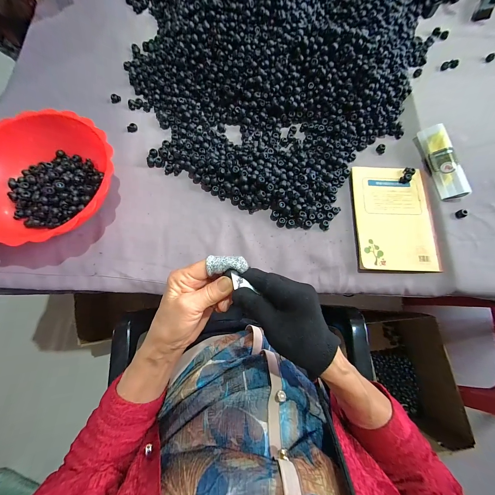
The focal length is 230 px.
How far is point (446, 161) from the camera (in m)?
0.413
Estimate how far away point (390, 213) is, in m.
0.414
